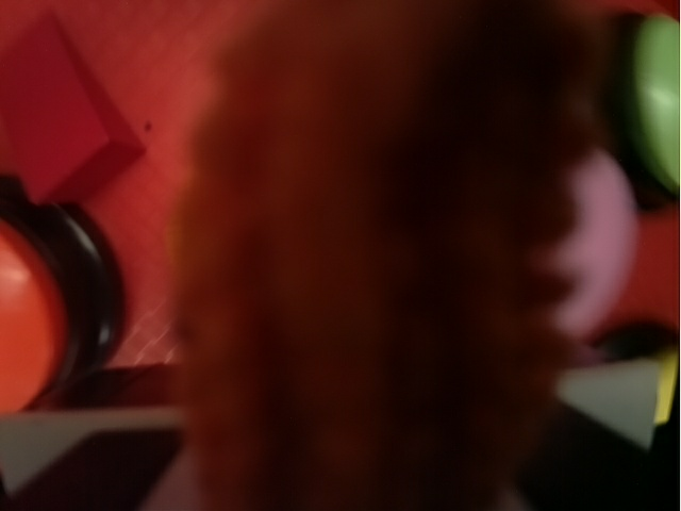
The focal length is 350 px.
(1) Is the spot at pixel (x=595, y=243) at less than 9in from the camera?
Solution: yes
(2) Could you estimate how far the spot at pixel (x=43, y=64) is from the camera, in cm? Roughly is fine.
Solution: Roughly 10cm from the viewpoint.
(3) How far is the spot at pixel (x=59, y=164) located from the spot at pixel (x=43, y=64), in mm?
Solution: Roughly 32mm.
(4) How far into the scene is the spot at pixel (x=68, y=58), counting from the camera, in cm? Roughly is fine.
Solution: Maybe 10cm.
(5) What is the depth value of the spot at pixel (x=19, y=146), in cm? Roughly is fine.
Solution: About 10cm from the camera.
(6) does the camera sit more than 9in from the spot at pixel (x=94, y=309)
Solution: no
